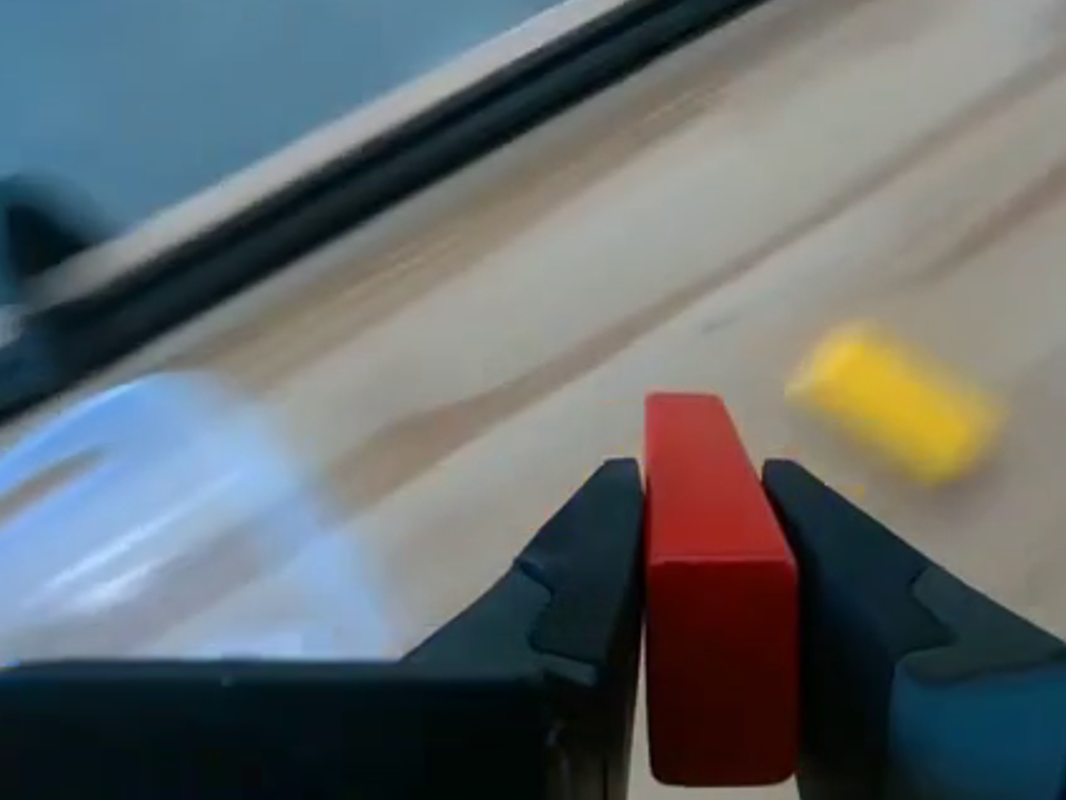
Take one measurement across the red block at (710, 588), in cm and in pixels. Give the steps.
Real size ~ 1.4 cm
Opposite edges: (647, 588), (795, 588)
Size in pixels = 795 - 647 = 148 px
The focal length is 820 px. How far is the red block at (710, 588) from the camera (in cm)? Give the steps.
Distance from the camera = focal length * real size / size in pixels = 820 * 1.4 / 148 = 7.8 cm
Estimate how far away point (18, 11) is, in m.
1.32
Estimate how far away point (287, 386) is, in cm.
29.9
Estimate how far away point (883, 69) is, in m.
0.35
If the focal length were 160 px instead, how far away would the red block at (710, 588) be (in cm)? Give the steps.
Distance from the camera = focal length * real size / size in pixels = 160 * 1.4 / 148 = 1.5 cm
